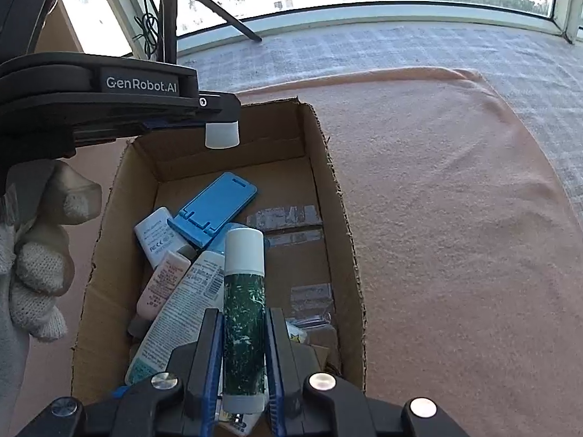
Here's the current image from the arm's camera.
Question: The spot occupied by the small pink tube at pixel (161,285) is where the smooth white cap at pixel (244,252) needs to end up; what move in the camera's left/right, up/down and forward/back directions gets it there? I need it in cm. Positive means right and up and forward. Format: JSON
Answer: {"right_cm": -5.9, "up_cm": -3.0, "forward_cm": 10.6}

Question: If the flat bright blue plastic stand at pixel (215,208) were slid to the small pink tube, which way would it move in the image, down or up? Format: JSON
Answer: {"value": "down"}

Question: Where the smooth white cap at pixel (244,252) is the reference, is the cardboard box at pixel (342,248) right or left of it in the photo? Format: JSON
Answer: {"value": "right"}

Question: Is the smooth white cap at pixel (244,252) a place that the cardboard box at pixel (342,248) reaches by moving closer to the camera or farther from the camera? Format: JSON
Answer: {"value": "closer"}

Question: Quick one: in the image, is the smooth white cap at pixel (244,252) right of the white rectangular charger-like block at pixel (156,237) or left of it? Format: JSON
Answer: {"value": "right"}

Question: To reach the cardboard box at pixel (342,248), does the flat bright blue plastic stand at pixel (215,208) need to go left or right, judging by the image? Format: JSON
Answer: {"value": "right"}

